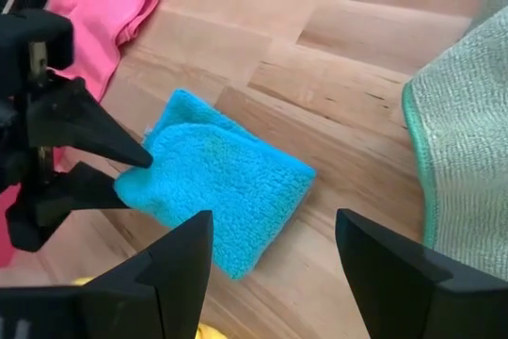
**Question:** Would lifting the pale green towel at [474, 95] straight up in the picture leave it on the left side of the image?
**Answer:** no

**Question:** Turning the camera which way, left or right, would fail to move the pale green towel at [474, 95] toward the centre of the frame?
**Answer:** left

